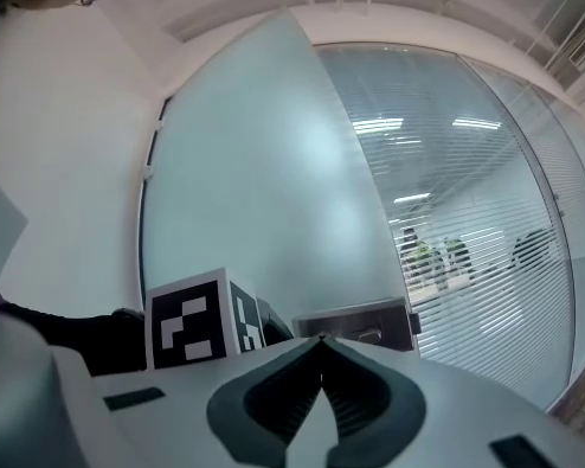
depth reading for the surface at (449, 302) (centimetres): 39.8
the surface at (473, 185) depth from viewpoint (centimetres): 45.7
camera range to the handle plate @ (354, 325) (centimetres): 22.1
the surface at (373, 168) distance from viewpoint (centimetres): 54.0
